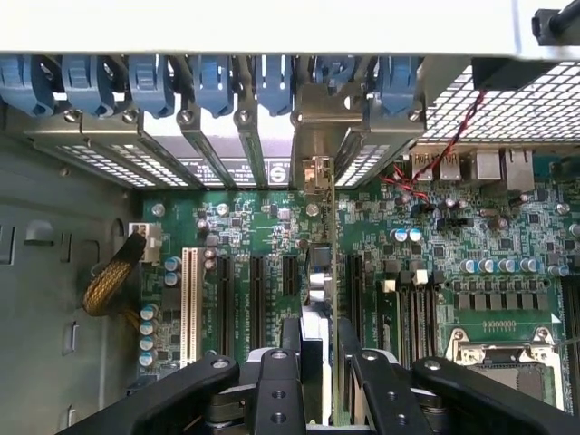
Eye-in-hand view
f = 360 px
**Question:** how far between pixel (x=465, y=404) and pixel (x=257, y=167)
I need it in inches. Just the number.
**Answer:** 5.3

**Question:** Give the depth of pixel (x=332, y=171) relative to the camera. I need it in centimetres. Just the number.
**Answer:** 17.0

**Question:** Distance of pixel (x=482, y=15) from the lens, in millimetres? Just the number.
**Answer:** 88

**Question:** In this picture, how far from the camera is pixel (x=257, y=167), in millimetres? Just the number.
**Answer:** 182

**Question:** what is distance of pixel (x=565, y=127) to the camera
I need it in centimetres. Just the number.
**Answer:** 18.1

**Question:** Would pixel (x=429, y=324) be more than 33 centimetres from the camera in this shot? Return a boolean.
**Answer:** False

